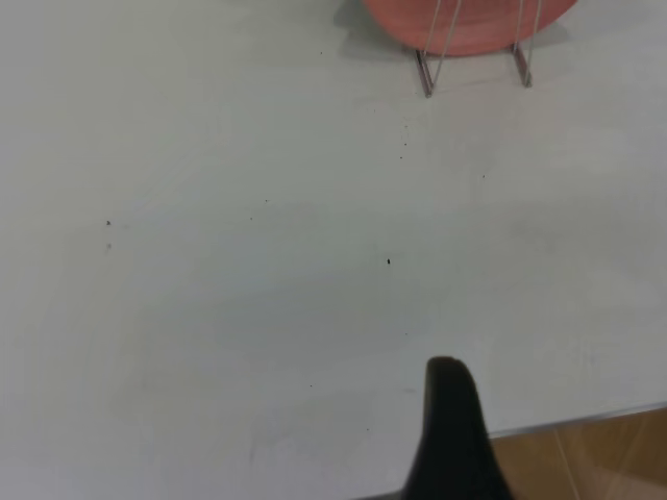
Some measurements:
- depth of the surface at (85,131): 0.535 meters
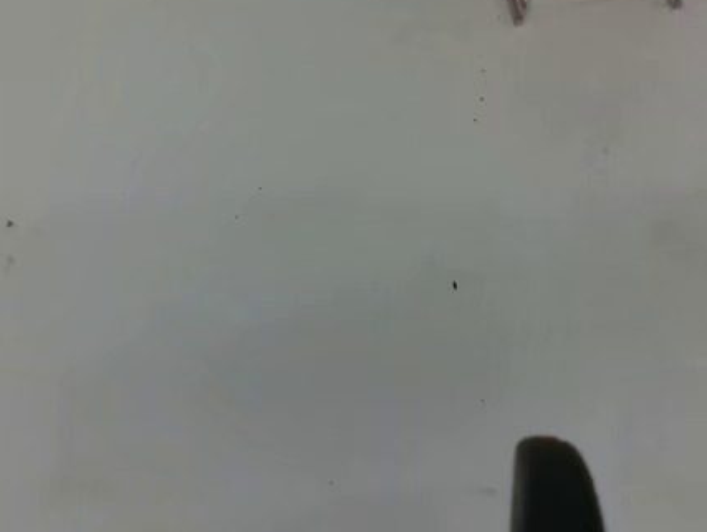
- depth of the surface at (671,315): 0.461 meters
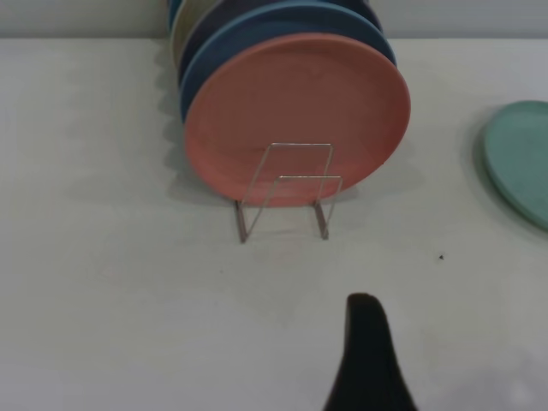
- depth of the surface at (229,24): 0.418 meters
